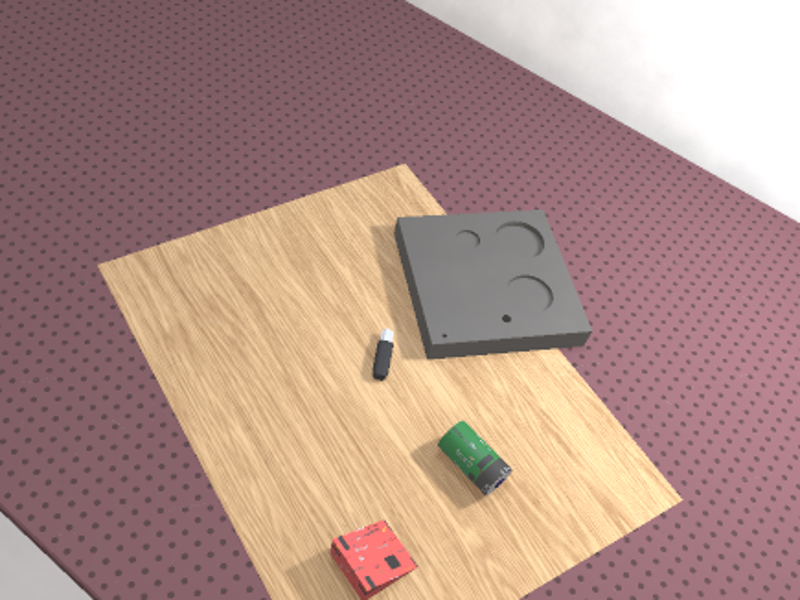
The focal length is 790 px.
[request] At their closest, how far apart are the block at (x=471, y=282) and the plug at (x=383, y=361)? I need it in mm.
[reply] ~29 mm
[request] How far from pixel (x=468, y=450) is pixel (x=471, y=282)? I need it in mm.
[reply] ~195 mm
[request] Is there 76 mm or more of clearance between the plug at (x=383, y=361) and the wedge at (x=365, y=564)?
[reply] yes
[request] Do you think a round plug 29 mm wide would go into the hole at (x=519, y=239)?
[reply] yes
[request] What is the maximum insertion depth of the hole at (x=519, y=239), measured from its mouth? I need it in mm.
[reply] ~7 mm
